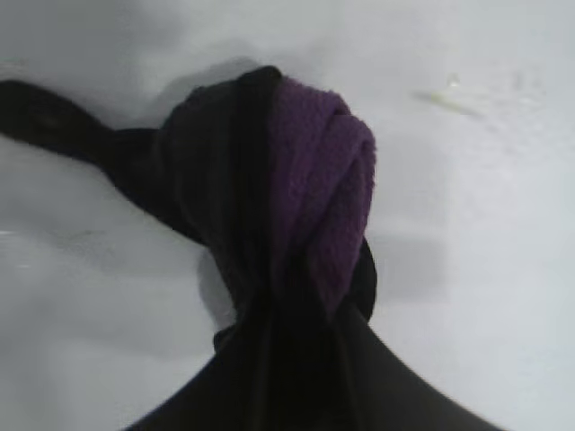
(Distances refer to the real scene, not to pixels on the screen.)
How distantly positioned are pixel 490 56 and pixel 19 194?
0.518 feet

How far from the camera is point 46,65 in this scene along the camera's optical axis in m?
0.146

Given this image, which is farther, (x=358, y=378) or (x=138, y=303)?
(x=138, y=303)

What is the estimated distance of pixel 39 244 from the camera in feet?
0.519

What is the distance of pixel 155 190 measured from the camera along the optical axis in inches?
5.54

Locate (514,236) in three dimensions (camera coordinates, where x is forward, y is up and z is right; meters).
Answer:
(0.154, -0.010, 0.074)

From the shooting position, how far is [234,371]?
0.264 ft

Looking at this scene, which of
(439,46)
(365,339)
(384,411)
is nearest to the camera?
(384,411)

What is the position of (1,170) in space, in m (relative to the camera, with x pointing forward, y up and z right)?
(0.153, 0.012, -0.095)

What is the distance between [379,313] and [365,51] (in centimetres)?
8.7

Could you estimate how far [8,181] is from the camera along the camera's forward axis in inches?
6.06

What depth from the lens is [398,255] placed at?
15.5 cm

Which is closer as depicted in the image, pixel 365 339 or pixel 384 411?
pixel 384 411

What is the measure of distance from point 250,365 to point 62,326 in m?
0.110

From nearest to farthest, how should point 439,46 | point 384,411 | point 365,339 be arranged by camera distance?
1. point 384,411
2. point 365,339
3. point 439,46

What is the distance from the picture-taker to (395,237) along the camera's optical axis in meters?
0.154

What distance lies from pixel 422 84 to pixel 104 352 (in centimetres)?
14.2

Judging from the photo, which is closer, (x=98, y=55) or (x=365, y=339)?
(x=365, y=339)

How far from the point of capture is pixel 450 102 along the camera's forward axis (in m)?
0.146

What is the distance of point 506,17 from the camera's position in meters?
0.140

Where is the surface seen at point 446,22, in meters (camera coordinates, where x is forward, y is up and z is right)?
(0.141, 0.056, 0.047)

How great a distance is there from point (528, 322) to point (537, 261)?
0.022m

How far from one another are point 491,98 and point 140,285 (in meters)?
0.131
